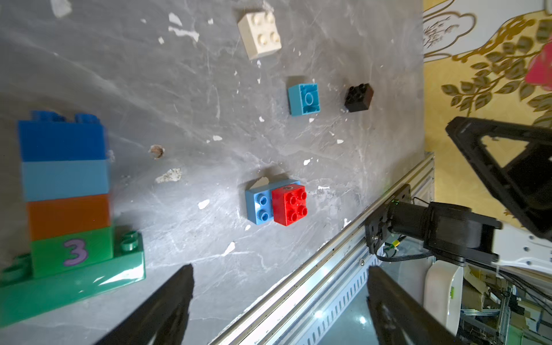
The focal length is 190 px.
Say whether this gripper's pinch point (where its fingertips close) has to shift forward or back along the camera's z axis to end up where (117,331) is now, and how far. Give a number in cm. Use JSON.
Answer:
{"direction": "back", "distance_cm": 3.7}

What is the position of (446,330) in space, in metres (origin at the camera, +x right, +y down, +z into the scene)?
(0.053, 0.048, 0.060)

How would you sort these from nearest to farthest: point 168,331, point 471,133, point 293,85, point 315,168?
point 168,331 → point 471,133 → point 293,85 → point 315,168

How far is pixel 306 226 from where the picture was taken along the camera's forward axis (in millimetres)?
270

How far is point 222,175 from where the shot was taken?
0.627 feet

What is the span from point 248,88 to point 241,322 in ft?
0.79

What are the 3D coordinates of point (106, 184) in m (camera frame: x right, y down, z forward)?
(-0.103, 0.010, 0.116)

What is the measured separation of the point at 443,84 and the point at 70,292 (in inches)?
30.68

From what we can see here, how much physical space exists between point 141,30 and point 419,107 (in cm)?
60.2

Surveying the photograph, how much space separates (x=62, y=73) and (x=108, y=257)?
0.11 meters

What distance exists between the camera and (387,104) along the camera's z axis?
15.57 inches

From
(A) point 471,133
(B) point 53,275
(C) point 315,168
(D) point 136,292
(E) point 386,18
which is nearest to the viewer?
(B) point 53,275

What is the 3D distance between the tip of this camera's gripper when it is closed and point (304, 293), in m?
0.22

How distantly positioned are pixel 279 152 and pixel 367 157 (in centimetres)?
20.9

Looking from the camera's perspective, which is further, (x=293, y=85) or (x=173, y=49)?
(x=293, y=85)

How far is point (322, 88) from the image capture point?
0.889ft

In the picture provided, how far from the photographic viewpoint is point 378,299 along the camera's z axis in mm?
84

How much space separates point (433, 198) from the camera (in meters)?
0.62

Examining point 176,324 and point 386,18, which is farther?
point 386,18

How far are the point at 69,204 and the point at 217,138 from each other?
0.11 m

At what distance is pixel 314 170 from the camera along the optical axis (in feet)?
0.89

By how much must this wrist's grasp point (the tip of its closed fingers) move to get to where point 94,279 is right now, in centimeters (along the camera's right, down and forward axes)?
(-10.9, 1.2, 1.9)

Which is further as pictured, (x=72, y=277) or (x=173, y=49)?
(x=173, y=49)

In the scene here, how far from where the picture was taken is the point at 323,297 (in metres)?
0.30

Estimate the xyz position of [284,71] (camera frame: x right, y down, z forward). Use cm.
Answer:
(0.8, -10.6, 22.9)

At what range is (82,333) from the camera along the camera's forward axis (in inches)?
5.31

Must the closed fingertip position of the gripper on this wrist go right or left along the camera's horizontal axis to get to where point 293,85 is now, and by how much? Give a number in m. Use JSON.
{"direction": "right", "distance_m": 0.020}
